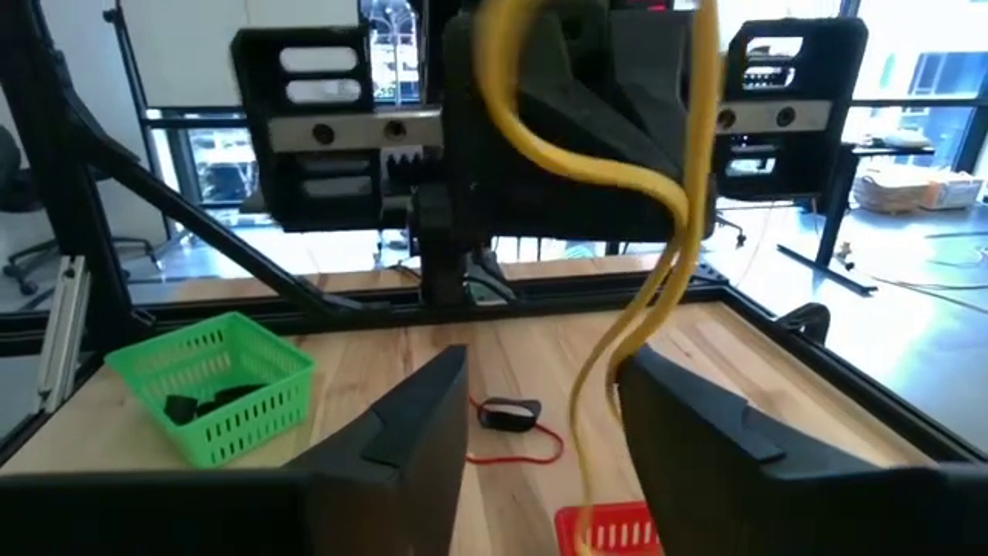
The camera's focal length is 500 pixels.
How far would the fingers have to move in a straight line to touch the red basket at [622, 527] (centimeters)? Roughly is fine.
23 cm
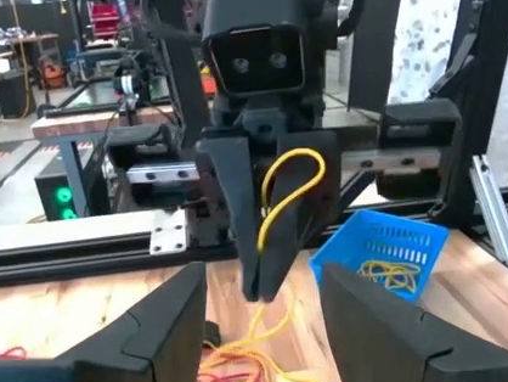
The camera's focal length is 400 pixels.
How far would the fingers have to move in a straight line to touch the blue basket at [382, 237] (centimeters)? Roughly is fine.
45 cm
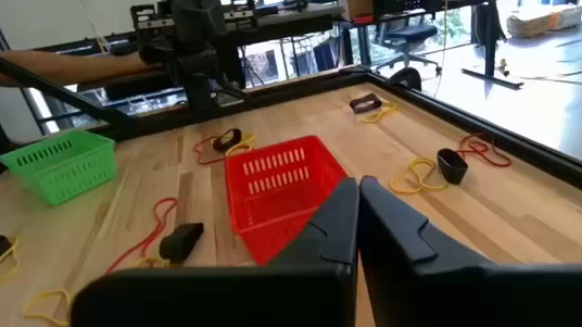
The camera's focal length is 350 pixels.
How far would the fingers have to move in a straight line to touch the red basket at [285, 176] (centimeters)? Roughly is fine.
33 cm
